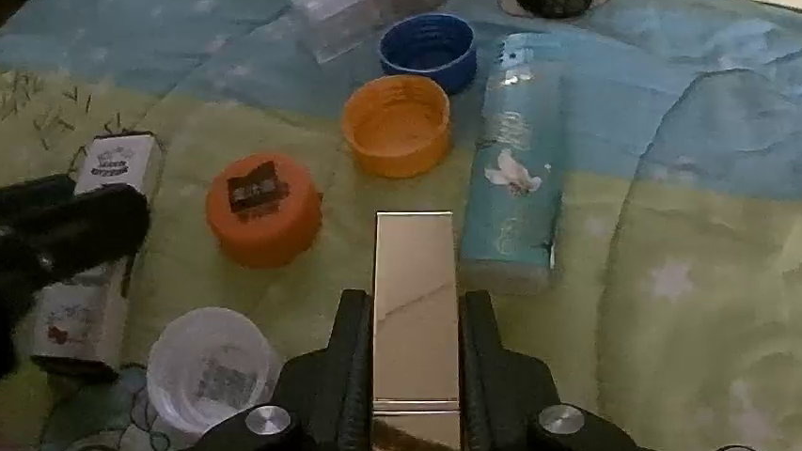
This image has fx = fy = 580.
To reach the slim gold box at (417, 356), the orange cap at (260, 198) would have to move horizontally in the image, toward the right.
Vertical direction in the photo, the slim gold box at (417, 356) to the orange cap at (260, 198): up.
